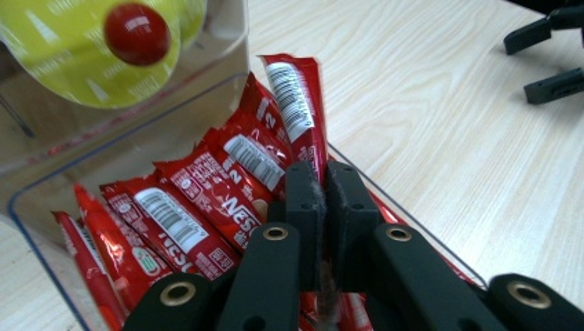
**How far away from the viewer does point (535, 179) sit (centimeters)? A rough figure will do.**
The depth is 24 centimeters.

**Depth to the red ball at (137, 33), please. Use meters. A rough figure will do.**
It's 0.08 meters away.

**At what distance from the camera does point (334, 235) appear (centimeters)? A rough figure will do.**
Its depth is about 8 centimeters.

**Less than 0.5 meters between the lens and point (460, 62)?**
yes

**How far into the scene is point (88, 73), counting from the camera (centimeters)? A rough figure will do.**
Roughly 10 centimeters.

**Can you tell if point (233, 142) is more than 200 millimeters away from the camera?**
no

